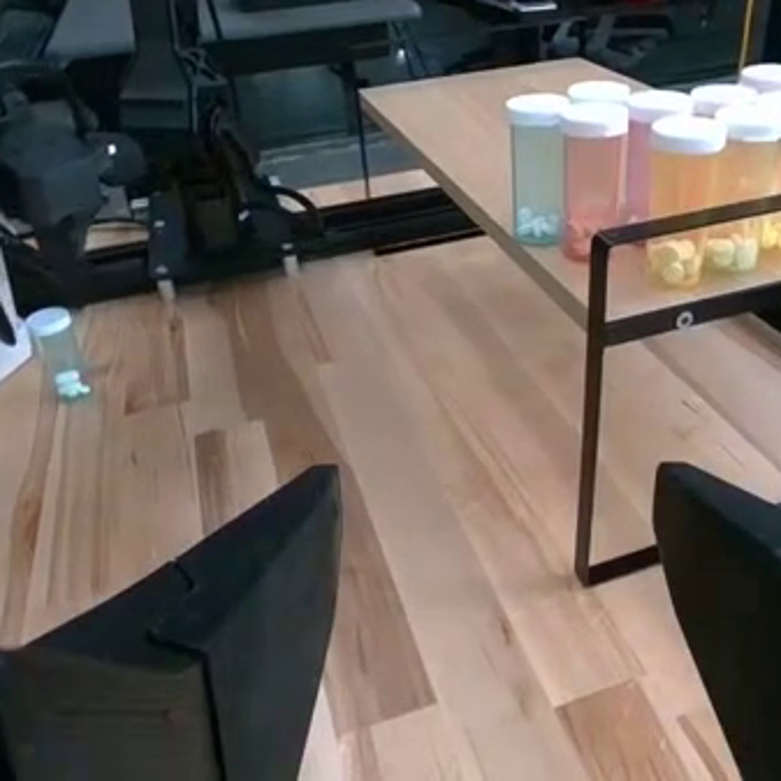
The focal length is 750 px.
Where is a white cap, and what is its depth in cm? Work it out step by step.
Location: (684, 135)
Endpoints: (652, 135), (726, 135)
Apparent size = 726 - 652 = 74 px
Real size ≈ 2.6 cm
Depth = focal length × real size / apparent size = 750 × 2.6 / 74 = 26.4 cm
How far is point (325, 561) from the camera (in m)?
0.09
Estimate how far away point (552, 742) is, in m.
0.29
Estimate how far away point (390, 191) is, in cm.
77.9
